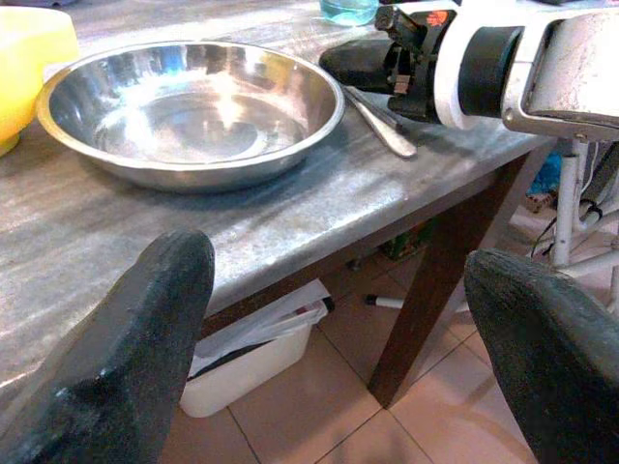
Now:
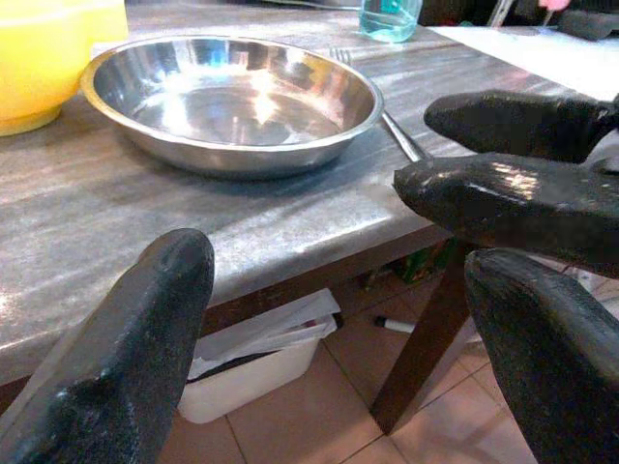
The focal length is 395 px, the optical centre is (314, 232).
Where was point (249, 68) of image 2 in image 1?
[209, 71]
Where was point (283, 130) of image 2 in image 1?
[250, 132]
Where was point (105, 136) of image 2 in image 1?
[68, 160]
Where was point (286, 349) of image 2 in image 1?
[280, 338]
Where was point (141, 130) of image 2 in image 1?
[104, 158]
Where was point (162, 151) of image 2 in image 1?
[126, 174]
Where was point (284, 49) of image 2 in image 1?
[243, 49]
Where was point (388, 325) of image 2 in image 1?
[378, 302]
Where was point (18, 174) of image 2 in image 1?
out of view
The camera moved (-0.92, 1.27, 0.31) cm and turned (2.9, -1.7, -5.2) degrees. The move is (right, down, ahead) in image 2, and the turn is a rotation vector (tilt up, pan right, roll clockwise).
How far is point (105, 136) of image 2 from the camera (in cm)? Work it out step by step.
Match in image 1: (68, 160)
Lens distortion: small
With the camera's turn undone = (68, 160) rotated by (-2.9, 1.7, 5.2) degrees = (92, 161)
Shift in y = 161 - 136 = 25 px
Pixels from centre = 161 - 232 = -71 px
Depth = (focal length * move down - pixels from centre * move ahead) / shift = (395 * 1.27 - (-71) * 0.31) / 25 = (501.65 - (-22.01)) / 25 = 523.66 / 25 = 20.9 cm
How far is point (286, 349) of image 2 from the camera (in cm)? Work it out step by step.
Match in image 1: (280, 338)
Lens distortion: small
With the camera's turn undone = (280, 338) rotated by (-2.9, 1.7, 5.2) degrees = (281, 356)
Shift in y = 356 - 349 = 7 px, too small to triangulate
Depth ≈ 72.1 cm
